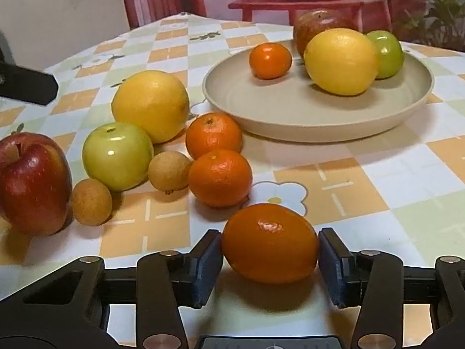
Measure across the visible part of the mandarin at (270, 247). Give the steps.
Real size ~ 3.1 cm
Opposite edges: (270, 203), (270, 284)
Apparent size = 284 - 203 = 81 px
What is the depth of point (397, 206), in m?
0.20
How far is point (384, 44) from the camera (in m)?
0.30
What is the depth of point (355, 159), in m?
0.24
